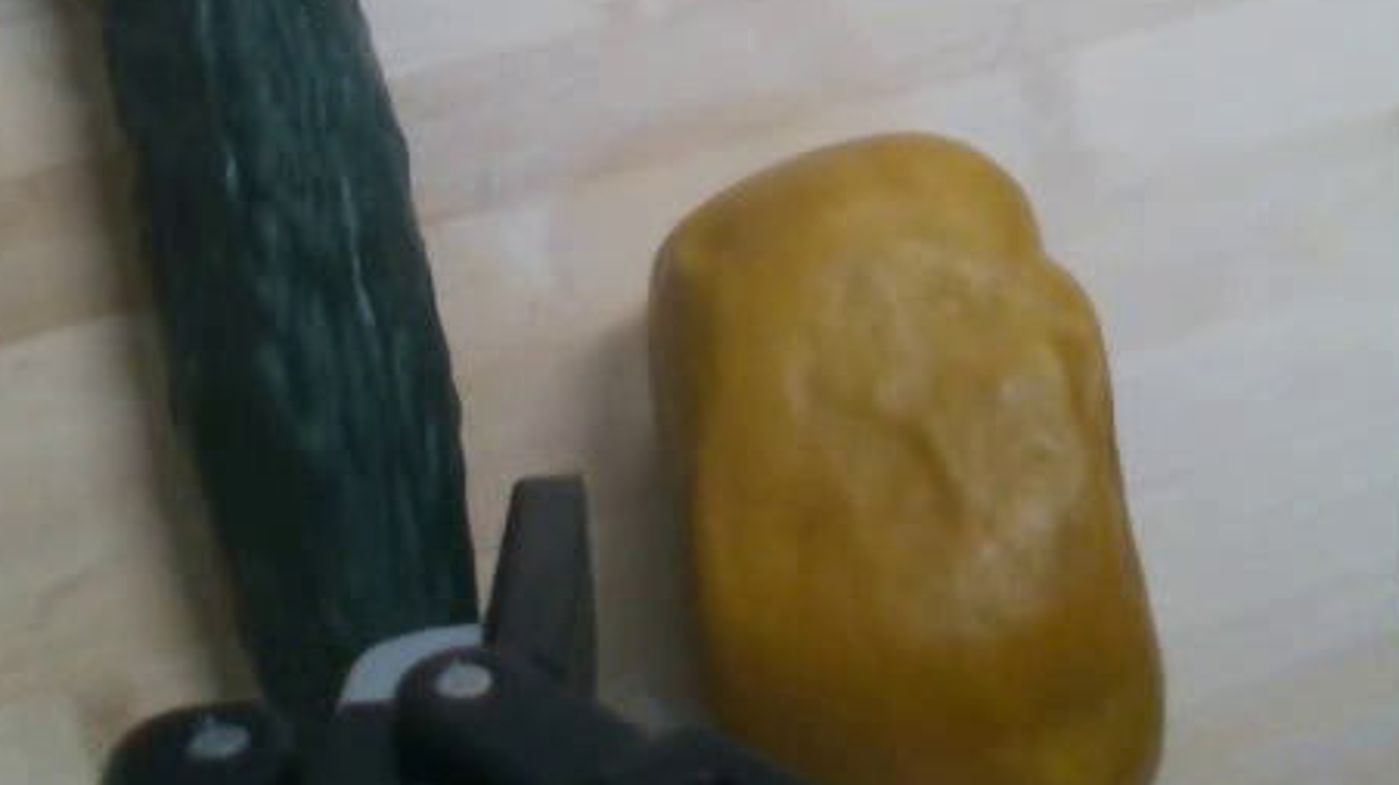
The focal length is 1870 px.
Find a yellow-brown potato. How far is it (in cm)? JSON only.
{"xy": [913, 466], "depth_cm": 21.7}
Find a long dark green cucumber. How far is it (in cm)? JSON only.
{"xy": [231, 110], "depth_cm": 23.9}
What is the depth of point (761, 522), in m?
0.217
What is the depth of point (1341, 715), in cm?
25.7
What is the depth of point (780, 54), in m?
0.287
